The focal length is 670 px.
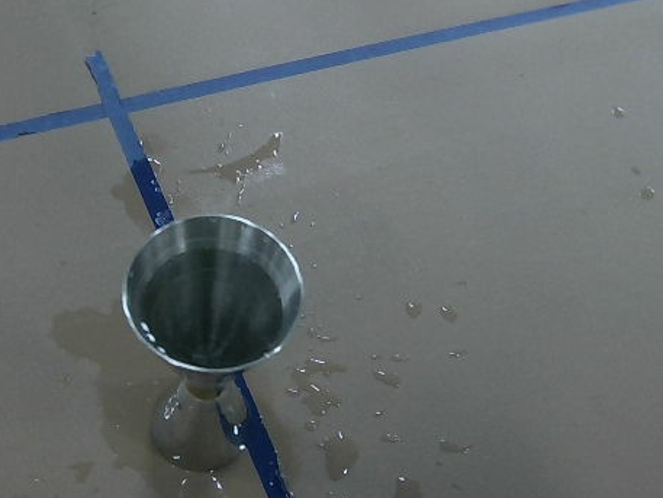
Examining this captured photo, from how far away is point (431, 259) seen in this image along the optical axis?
33.9 centimetres

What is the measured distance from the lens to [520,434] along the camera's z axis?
29.9 centimetres

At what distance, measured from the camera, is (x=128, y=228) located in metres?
0.314

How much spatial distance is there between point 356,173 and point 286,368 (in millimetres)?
118

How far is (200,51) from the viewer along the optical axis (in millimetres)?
384

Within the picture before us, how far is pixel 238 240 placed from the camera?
19.2 centimetres

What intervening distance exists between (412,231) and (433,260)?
1.9cm

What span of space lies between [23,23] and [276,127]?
15.2cm

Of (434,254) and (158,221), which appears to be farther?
(434,254)

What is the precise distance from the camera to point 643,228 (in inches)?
14.89

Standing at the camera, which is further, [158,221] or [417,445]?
[158,221]

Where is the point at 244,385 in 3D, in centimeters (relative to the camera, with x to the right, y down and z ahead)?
(-3.7, 5.8, 28.4)

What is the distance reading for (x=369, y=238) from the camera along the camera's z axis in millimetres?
339

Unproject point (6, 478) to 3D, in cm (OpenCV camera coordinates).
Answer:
(-12.4, 8.7, 24.5)

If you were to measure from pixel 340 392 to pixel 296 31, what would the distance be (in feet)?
0.738

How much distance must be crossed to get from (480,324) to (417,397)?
5.2cm

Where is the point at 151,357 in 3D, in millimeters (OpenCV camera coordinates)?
(-77, 47, 282)

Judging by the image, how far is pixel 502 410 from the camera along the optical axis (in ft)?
0.996

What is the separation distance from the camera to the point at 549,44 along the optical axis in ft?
1.465

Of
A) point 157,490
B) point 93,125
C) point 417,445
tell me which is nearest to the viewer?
point 157,490

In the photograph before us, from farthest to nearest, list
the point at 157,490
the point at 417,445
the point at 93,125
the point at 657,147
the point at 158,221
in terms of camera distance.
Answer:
the point at 657,147
the point at 93,125
the point at 158,221
the point at 417,445
the point at 157,490

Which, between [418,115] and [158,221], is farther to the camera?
[418,115]
